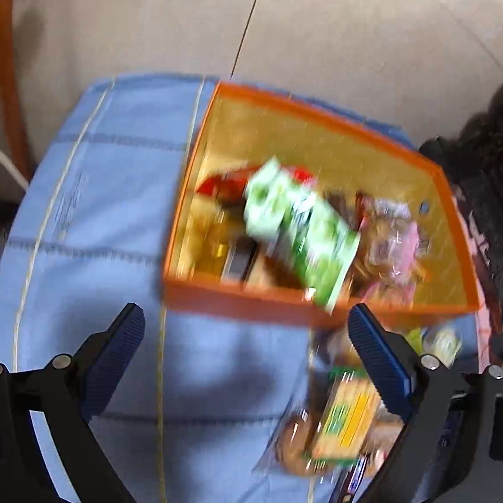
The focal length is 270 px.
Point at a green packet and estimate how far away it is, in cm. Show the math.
Location: (303, 231)
Opposite edges: (248, 181), (344, 278)
Size in pixels = sqrt((344 - 248)**2 + (278 - 181)**2) = 136 px
Actual size ~ 9.9 cm
Depth = focal length * actual size / size in pixels = 270 * 9.9 / 136 = 19.7 cm
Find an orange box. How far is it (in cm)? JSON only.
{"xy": [249, 125], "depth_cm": 29.6}
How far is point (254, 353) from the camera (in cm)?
24.4
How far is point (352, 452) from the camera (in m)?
0.172
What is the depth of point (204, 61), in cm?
35.3
